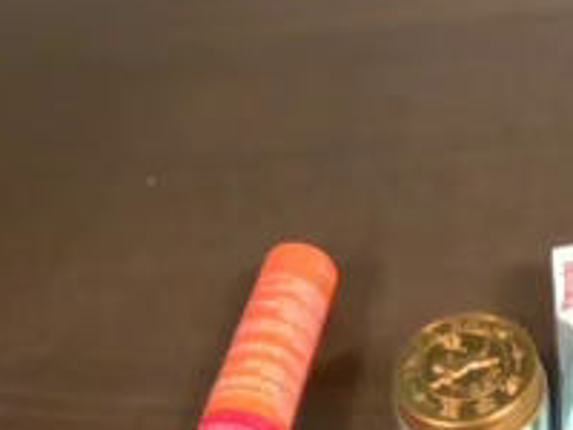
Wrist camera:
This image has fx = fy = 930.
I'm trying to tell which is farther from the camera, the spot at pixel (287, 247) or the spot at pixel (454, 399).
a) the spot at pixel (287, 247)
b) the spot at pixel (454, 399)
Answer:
a
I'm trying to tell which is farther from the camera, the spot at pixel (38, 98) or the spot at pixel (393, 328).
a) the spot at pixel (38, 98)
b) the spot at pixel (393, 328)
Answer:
a
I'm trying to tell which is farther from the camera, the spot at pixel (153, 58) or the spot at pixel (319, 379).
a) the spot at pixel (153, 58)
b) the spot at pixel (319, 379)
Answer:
a
